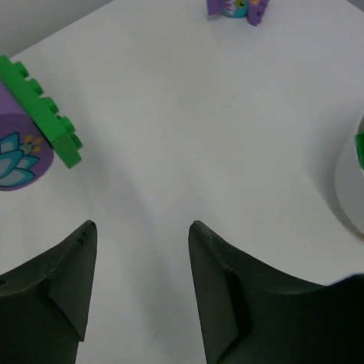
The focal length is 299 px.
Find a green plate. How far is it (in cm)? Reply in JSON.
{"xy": [37, 110], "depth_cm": 14.4}
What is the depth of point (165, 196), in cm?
37.4
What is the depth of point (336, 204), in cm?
31.3
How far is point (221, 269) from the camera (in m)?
0.09
